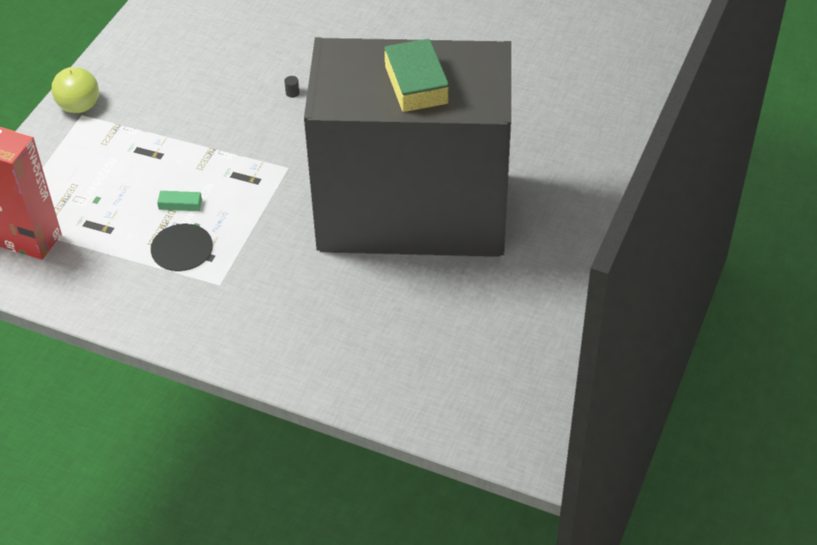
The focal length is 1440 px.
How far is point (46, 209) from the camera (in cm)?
220.4
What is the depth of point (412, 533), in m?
2.83
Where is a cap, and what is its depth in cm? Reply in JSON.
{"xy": [292, 86], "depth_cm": 245.2}
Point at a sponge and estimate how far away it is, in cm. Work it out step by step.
Pixel: (416, 75)
Edges: (391, 80), (442, 69)
Apparent span = sqrt((442 - 391)**2 + (80 - 69)**2) = 52 px
Physical span ~ 7.4 cm
Distance from the camera = focal length * physical span / apparent span = 1440 * 7.4 / 52 = 204.9 cm
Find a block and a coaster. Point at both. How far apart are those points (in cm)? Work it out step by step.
Block: pixel (179, 200), depth ~ 229.1 cm
Coaster: pixel (181, 247), depth ~ 224.5 cm
Offset across the image ~ 7.6 cm
Depth offset = 229.1 - 224.5 = 4.6 cm
Straight-line distance = sqrt(offset across the image**2 + depth offset**2) = sqrt(7.6**2 + 4.6**2) = 8.9 cm
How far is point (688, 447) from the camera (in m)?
2.95
